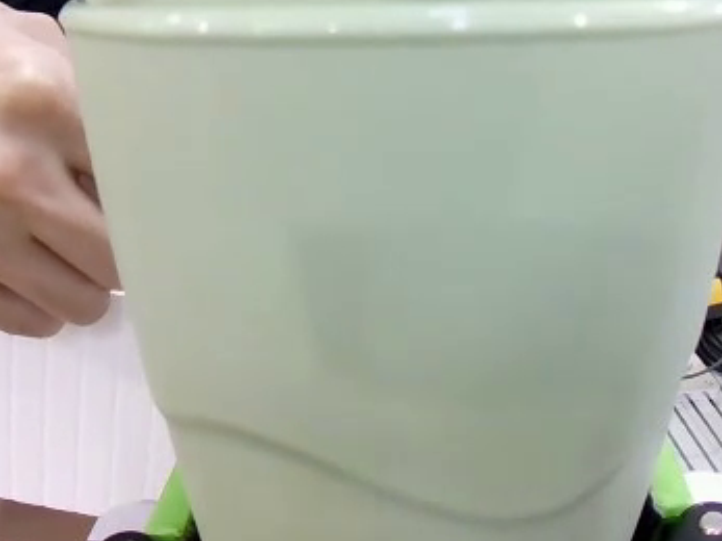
Which is farther from the spot the photo was taken from, the spot at (x=40, y=263) or the spot at (x=94, y=82)?
(A) the spot at (x=40, y=263) (B) the spot at (x=94, y=82)
Answer:
A
I'd like to know which is nearer the camera: the spot at (x=19, y=533) or the spot at (x=427, y=294).
(A) the spot at (x=19, y=533) (B) the spot at (x=427, y=294)
Answer:
B
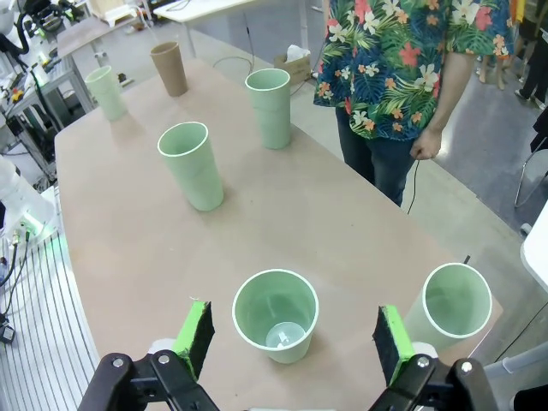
Which is farther from the spot the photo was taken from, the spot at (x=364, y=294) or the spot at (x=78, y=313)?
(A) the spot at (x=364, y=294) (B) the spot at (x=78, y=313)
Answer:
B
I'd like to know which is nearer the camera: the spot at (x=319, y=150) or the spot at (x=77, y=100).
(A) the spot at (x=319, y=150) (B) the spot at (x=77, y=100)
Answer:
A
